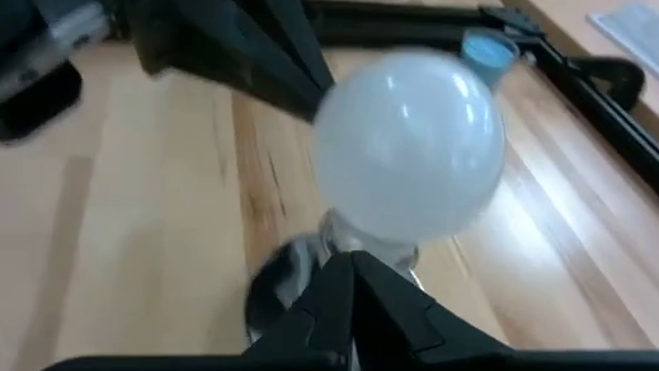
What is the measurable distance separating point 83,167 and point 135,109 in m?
0.06

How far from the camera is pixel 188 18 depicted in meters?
0.13

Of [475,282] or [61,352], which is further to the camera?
[475,282]

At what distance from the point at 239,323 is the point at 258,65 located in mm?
133

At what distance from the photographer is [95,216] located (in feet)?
0.79

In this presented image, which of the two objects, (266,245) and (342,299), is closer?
(342,299)

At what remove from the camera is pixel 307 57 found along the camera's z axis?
14.9cm

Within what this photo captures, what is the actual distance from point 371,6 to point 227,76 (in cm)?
32.8

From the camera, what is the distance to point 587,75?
41.6 cm

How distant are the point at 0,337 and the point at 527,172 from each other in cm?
35.3

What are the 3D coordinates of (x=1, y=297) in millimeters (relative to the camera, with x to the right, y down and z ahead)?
(-163, 56, 199)

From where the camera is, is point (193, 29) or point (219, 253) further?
point (219, 253)

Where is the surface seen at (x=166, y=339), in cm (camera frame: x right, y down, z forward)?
(-8.0, 7.6, 19.9)

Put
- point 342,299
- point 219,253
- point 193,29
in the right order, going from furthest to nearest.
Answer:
point 219,253 > point 193,29 > point 342,299

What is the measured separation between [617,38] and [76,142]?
1.959ft

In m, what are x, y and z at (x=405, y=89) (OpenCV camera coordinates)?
(0.022, -0.028, 0.122)

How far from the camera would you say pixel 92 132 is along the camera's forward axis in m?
0.28

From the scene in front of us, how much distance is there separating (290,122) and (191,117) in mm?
75

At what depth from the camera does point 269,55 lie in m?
0.14

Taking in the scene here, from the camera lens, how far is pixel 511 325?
235 millimetres

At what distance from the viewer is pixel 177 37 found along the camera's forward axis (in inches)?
5.97

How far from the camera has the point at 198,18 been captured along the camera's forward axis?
5.27 inches

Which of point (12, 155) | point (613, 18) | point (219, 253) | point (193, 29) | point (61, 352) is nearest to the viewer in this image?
point (193, 29)
